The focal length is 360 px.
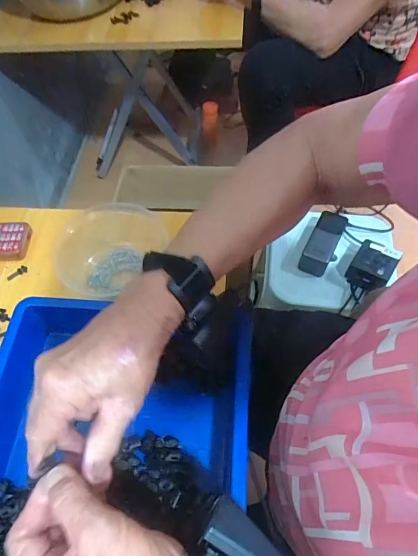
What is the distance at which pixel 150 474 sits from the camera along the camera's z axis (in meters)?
0.318

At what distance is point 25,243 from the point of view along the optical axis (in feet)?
1.593

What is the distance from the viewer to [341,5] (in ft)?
2.477

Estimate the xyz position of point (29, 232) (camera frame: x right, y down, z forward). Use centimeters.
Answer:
(-25.3, -6.0, 49.7)

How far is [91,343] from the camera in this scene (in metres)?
0.248

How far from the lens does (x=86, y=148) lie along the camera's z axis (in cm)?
144.2

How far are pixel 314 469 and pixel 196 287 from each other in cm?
18.9

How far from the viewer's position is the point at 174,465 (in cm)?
32.3

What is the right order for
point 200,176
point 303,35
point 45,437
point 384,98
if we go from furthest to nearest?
point 200,176
point 303,35
point 384,98
point 45,437

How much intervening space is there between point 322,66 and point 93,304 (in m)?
0.767

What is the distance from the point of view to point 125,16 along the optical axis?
36.06 inches

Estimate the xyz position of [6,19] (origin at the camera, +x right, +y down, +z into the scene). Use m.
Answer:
(-0.498, -0.622, 0.925)

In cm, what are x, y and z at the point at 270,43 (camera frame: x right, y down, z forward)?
(11.7, -45.9, 79.2)

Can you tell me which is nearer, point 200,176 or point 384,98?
point 384,98

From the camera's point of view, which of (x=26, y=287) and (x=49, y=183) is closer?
(x=26, y=287)

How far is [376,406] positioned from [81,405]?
204 millimetres

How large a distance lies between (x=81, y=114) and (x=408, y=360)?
1.510 m

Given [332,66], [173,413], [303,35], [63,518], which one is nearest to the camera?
[63,518]

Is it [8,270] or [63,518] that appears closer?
[63,518]

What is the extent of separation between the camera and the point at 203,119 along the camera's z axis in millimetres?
1408

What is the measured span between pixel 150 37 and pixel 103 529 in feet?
3.491

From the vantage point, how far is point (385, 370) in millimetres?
245

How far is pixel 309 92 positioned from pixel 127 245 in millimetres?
638
